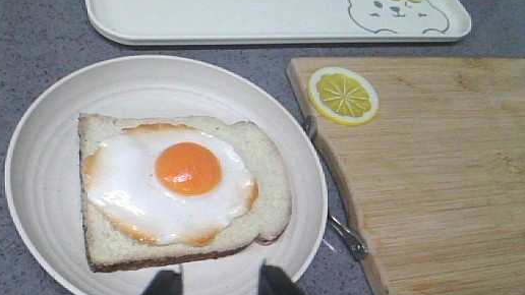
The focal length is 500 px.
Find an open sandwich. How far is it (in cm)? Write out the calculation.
Position in the image: (182, 189)
Edges: (82, 193), (289, 185)
Size in pixels = √((289 − 82)² + (193 − 185)²) = 207 px
Actual size ≈ 13.3 cm
Depth = focal length × actual size ÷ size in pixels = 500 × 13.3 ÷ 207 = 32.1 cm
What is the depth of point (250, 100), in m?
0.364
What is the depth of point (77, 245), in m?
0.291
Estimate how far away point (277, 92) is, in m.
0.407
